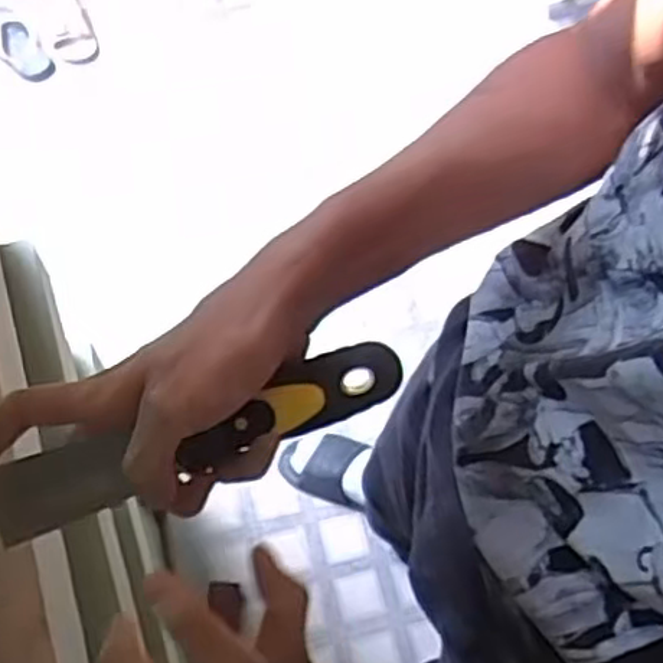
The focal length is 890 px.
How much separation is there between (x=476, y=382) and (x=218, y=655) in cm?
26.2

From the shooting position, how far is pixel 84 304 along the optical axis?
2.06 m

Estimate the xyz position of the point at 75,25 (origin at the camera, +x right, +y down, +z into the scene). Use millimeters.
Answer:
(-590, -706, 2022)

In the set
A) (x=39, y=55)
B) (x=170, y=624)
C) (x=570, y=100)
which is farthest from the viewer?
(x=39, y=55)

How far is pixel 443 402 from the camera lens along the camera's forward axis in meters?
0.60

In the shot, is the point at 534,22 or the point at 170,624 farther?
the point at 534,22

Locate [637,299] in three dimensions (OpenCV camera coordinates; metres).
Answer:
(0.141, -0.015, 0.415)

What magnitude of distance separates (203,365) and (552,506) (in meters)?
0.22

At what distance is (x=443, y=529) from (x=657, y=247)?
0.25m

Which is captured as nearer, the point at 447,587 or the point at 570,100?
the point at 570,100

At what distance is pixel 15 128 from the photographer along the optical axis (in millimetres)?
1978

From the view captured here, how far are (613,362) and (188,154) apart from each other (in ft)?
6.20

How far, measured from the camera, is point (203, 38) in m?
2.08

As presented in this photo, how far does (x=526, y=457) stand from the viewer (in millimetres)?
469

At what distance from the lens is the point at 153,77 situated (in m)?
2.09

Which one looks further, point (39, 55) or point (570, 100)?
point (39, 55)

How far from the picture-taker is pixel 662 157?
0.37 meters

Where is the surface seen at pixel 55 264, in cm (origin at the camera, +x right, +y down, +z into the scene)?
(-63.3, -15.4, 201.8)

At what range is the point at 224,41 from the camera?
6.887 ft

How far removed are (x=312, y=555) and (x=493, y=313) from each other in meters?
1.05

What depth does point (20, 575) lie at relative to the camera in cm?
42.4

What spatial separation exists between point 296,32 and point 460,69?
414 mm

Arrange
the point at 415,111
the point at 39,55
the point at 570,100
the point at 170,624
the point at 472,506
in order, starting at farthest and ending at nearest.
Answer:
the point at 415,111
the point at 39,55
the point at 472,506
the point at 570,100
the point at 170,624
